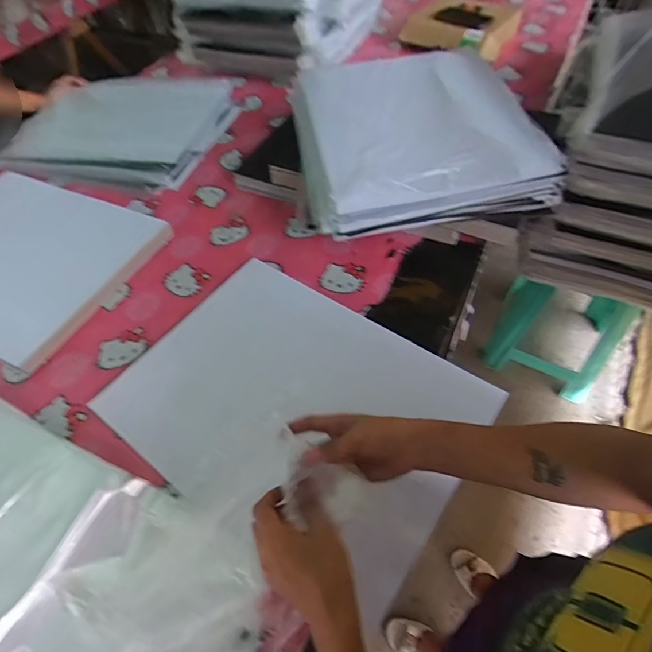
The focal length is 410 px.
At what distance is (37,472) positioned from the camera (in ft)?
1.876

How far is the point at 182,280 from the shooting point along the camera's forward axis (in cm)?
80.2

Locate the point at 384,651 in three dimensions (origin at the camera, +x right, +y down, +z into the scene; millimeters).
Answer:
(166, 931, 1177)

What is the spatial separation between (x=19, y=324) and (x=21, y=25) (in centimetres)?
206.4

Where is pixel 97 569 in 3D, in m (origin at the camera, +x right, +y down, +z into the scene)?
(-0.283, 0.301, 0.510)

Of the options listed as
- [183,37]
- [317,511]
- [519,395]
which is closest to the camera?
[317,511]

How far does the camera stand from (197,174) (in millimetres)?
1012

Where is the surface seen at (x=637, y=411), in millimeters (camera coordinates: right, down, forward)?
(968, 266, 1279)

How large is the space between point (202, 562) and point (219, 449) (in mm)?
146

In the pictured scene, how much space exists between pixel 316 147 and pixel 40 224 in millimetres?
623

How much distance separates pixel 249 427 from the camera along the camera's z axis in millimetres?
611

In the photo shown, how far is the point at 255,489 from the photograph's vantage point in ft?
1.825

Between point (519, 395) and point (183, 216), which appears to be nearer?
point (183, 216)

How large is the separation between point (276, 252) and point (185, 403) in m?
0.357

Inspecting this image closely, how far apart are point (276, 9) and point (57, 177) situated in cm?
71.8

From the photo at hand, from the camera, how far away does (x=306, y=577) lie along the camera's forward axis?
0.371 meters

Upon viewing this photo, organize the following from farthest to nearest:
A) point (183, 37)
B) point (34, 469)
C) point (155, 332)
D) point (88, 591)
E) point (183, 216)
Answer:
point (183, 37)
point (183, 216)
point (155, 332)
point (34, 469)
point (88, 591)

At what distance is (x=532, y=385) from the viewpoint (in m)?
1.619

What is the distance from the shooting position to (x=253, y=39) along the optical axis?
1210 millimetres

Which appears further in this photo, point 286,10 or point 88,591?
point 286,10

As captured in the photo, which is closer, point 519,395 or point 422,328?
point 422,328

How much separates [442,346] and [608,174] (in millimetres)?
602

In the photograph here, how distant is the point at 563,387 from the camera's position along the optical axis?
159.5 centimetres
